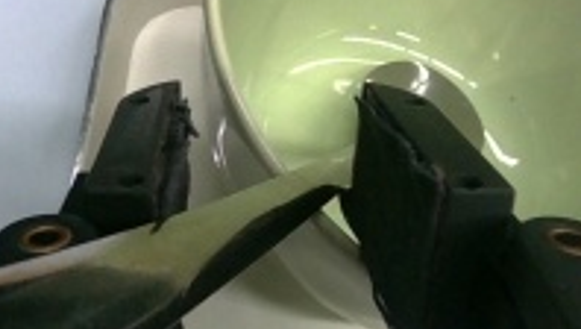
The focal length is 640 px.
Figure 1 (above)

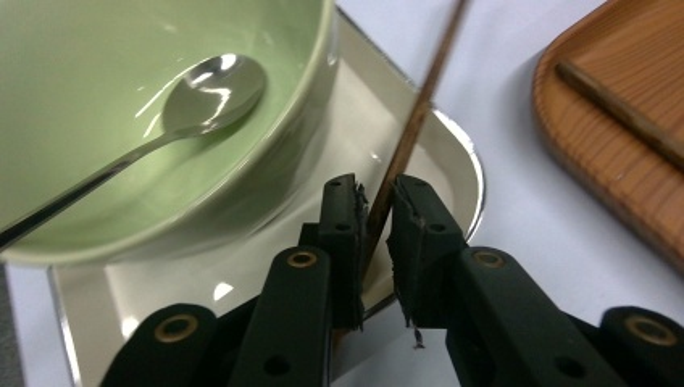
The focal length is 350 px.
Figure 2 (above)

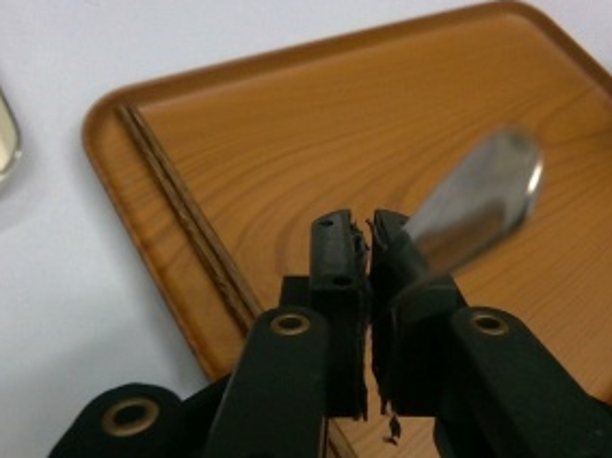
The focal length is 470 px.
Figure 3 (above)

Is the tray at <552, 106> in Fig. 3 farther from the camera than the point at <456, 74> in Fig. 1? Yes
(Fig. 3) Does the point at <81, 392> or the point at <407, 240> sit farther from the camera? The point at <81, 392>
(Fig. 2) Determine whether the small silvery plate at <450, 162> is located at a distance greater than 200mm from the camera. No
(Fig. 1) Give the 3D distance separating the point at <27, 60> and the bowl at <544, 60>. 144mm
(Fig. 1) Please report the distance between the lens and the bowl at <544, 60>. 184mm
